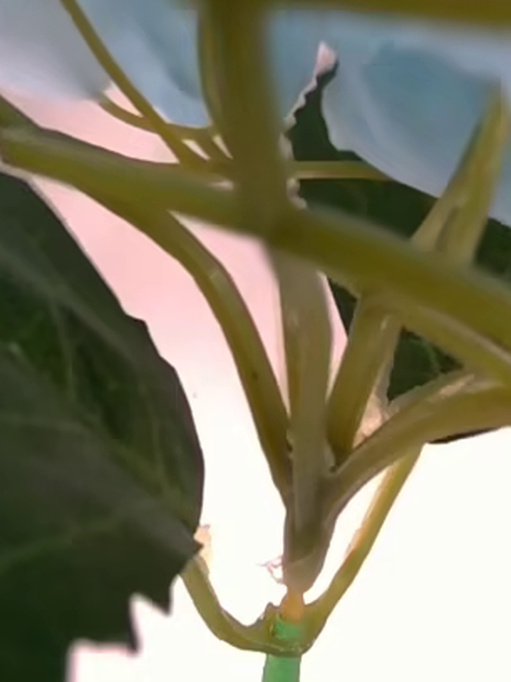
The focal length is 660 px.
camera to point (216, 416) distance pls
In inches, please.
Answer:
6.5
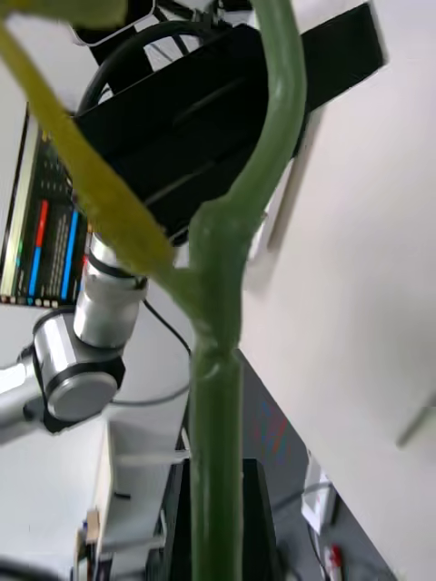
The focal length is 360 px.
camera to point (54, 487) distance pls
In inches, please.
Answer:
117.5
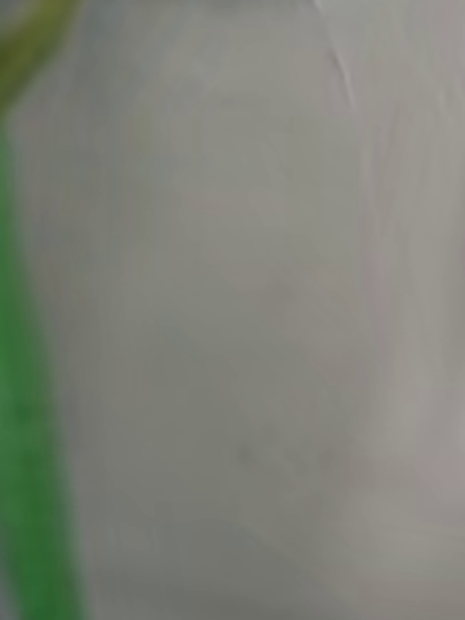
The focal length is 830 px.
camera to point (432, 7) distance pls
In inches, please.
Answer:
3.1
